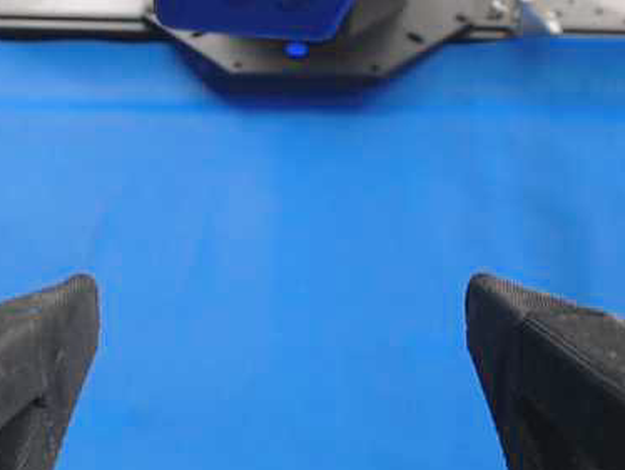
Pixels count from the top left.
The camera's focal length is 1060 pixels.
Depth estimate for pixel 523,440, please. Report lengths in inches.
5.5 in.
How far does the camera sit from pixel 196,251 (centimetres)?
53.9 cm.
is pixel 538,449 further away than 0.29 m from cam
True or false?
False.
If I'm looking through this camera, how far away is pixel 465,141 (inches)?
23.9 in.
